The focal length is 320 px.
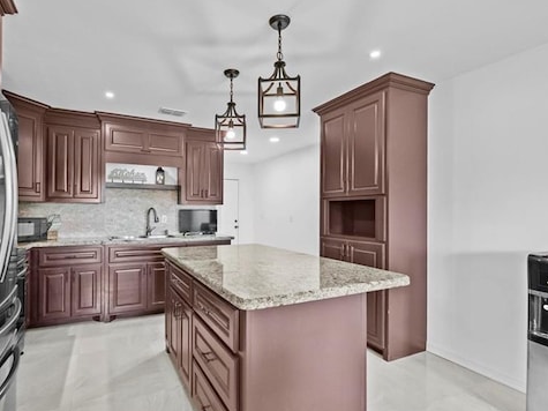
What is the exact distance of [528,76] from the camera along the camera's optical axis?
8.60 feet

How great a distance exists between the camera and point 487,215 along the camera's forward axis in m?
2.82

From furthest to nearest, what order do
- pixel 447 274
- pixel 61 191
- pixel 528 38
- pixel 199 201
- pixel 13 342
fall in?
pixel 199 201 > pixel 61 191 > pixel 447 274 > pixel 528 38 > pixel 13 342

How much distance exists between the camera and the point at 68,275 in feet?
11.6

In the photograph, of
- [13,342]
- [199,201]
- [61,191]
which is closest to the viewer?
[13,342]

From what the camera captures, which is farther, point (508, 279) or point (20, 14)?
point (508, 279)

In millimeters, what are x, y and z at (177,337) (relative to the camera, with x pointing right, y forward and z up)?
(-749, 2406, -1015)

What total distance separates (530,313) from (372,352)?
1391mm

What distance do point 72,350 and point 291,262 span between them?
2.39m

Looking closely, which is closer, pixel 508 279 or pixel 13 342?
pixel 13 342

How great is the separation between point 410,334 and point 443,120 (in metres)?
2.01

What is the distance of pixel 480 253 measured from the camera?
2853 mm

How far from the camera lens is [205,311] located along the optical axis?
175cm

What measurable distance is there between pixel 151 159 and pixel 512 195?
12.7ft

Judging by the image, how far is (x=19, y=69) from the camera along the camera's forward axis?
8.82ft

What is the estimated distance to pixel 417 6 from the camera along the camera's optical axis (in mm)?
2028

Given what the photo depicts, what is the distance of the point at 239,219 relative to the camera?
25.7 ft

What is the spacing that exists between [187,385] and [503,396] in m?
2.27

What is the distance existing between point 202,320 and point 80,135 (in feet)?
10.7

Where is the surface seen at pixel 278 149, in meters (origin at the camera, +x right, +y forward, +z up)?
(0.06, 6.22, 1.05)

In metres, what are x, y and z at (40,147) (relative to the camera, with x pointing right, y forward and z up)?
(-2.70, 3.57, 0.67)

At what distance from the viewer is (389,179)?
9.85 ft

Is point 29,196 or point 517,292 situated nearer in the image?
point 517,292
